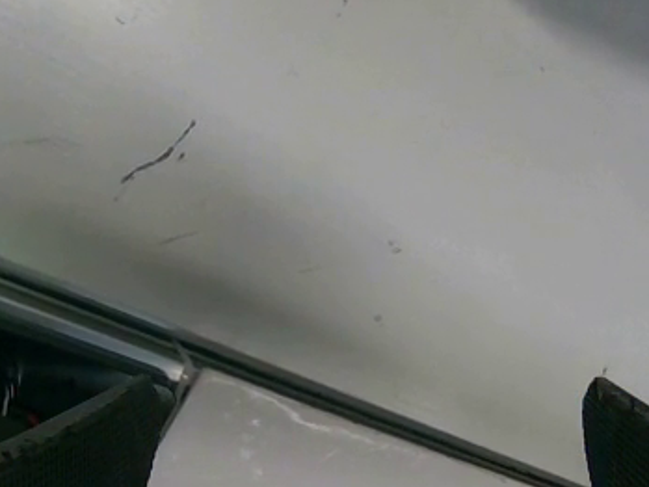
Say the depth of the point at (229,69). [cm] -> 32.2 cm.
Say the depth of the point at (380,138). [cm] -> 35.2 cm.
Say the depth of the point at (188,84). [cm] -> 31.9 cm.
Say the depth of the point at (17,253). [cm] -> 31.9 cm.
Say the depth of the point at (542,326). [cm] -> 42.2 cm.
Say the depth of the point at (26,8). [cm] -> 29.2 cm.
